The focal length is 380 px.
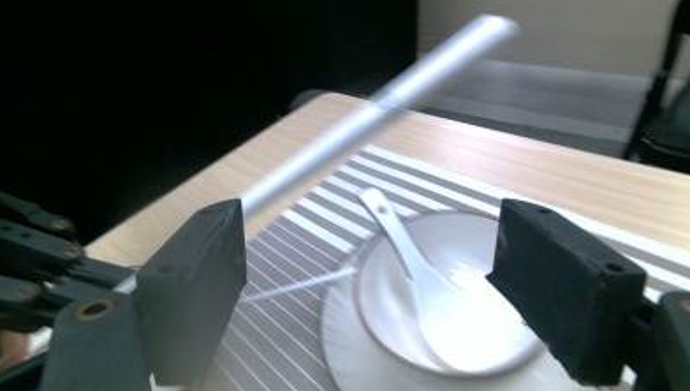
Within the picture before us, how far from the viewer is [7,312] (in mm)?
143

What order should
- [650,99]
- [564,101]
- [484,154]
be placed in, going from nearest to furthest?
[484,154], [650,99], [564,101]

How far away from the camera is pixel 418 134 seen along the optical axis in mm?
483

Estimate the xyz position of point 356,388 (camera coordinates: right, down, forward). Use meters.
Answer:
(0.007, 0.121, 0.238)

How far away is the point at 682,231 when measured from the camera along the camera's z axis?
309 millimetres

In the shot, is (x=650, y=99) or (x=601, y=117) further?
(x=601, y=117)

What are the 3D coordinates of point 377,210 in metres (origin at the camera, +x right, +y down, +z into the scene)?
(0.022, 0.010, 0.263)

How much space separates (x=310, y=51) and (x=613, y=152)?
1.25m

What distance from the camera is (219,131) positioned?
1.55m

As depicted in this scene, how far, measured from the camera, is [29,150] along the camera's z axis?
1086mm

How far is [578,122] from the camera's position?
1.53 metres

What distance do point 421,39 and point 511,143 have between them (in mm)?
1422

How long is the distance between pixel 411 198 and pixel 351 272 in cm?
12.5

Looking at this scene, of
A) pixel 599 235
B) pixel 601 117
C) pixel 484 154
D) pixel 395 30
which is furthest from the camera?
pixel 601 117

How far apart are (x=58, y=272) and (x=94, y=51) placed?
121.8 cm

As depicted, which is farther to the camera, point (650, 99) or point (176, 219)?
point (650, 99)

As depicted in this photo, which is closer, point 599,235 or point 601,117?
point 599,235

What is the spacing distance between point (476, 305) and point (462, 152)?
229 millimetres

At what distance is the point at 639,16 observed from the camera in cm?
117.3

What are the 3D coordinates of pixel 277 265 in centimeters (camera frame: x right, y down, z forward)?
(-6.4, 6.5, 35.7)

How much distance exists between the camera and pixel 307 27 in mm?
1615

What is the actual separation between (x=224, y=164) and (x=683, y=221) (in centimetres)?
48.5

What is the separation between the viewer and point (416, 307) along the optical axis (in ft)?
0.82
